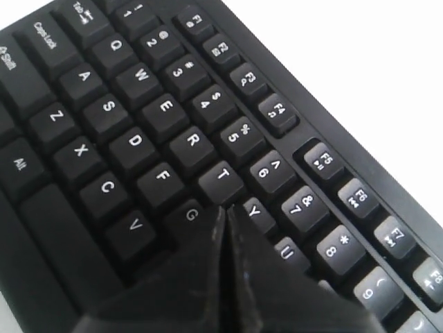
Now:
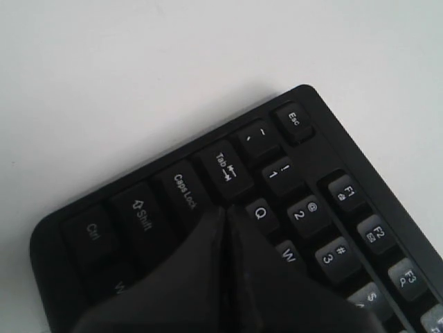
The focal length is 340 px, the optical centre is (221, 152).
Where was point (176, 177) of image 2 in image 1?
[37, 25]
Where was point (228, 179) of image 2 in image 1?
[85, 20]
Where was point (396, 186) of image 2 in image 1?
[260, 28]
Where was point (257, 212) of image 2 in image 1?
[113, 43]
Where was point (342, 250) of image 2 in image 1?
[191, 63]
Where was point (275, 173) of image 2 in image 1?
[128, 10]
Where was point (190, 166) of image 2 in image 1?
[50, 14]
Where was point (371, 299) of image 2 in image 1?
[215, 97]
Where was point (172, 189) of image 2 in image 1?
[32, 34]
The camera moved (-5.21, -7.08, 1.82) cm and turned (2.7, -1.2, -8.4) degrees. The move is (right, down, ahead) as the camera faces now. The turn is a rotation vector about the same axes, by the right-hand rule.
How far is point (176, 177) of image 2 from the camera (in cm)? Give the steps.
Same point in image 1: (37, 25)
Lens distortion: small
With the camera's turn undone = (37, 25) rotated by (-2.7, 1.2, 8.4) degrees = (68, 20)
Disparity in y = 20 - 177 = -157 px
Pixels from centre = 20 - 152 = -132 px
Depth = (focal length * move down - pixels from centre * move ahead) / disparity = (340 * (-7.08) - (-132) * 1.82) / (-157) = (-2407.2 - (-240.24)) / (-157) = -2166.96 / (-157) = 13.8 cm
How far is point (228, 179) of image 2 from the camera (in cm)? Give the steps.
Same point in image 1: (85, 20)
Lens distortion: small
With the camera's turn undone = (85, 20) rotated by (-2.7, 1.2, 8.4) degrees = (115, 22)
Disparity in y = 22 - 179 = -157 px
Pixels from centre = 22 - 152 = -130 px
Depth = (focal length * move down - pixels from centre * move ahead) / disparity = (340 * (-7.08) - (-130) * 1.82) / (-157) = (-2407.2 - (-236.6)) / (-157) = -2170.6 / (-157) = 13.8 cm
